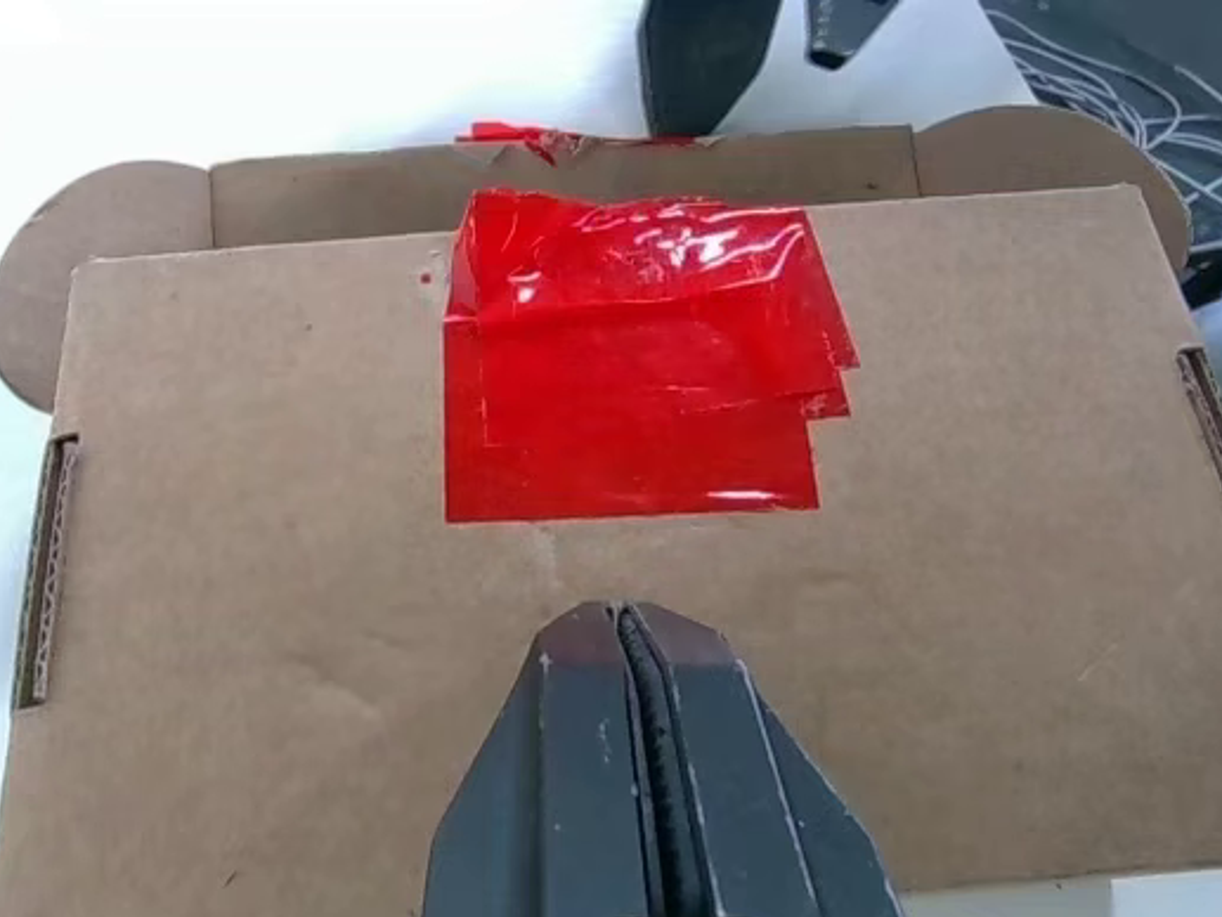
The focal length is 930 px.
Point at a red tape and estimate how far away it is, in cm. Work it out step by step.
Location: (644, 353)
Endpoints: (445, 355), (854, 355)
Size in the image = 854 - 445 = 409 px
True size ≈ 5.3 cm
Distance from the camera = focal length · true size / size in the image = 930 · 5.3 / 409 = 12.1 cm
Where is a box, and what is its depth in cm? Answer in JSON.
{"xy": [1034, 632], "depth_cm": 10.5}
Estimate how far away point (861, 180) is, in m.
0.154
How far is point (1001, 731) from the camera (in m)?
0.101
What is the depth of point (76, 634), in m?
0.106
